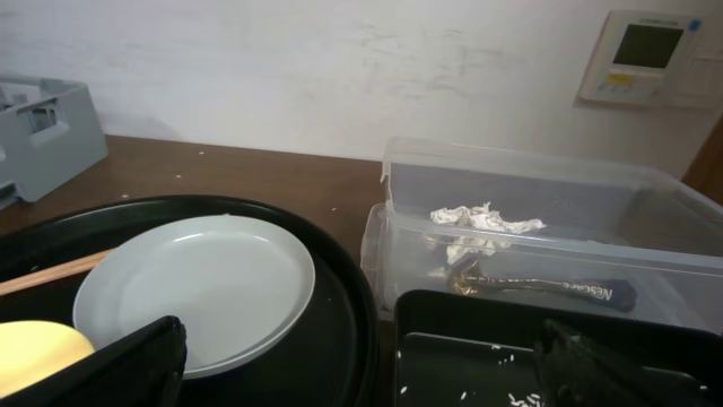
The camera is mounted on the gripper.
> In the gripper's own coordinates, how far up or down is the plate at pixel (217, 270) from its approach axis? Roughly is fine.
13 cm down
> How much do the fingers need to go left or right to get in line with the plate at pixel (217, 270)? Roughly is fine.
14 cm left
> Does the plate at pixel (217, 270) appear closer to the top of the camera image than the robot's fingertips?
yes
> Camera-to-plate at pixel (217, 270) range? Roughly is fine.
35 cm
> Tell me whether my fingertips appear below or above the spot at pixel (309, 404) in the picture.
above
